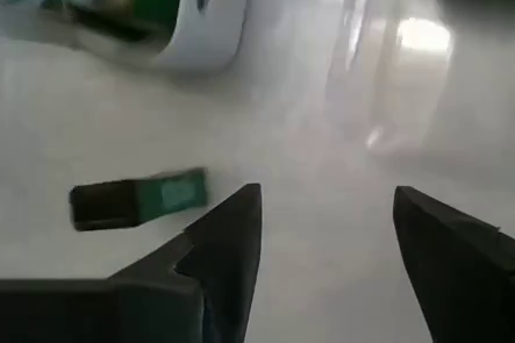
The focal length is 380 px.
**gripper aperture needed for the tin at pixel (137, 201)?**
Maybe 2.9 cm.

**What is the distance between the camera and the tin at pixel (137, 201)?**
That's 24.3 cm.

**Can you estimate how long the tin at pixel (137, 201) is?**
9.8 cm, roughly.

